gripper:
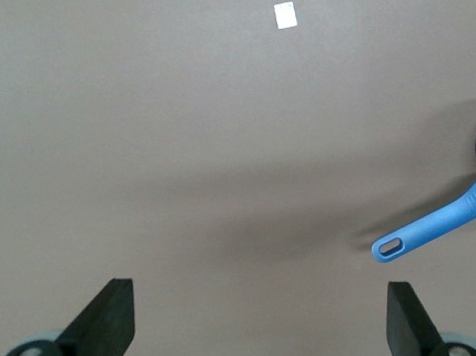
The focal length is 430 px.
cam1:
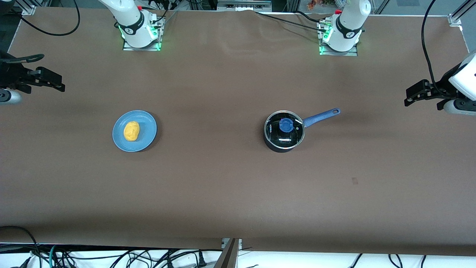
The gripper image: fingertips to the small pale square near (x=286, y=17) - 0.44 m
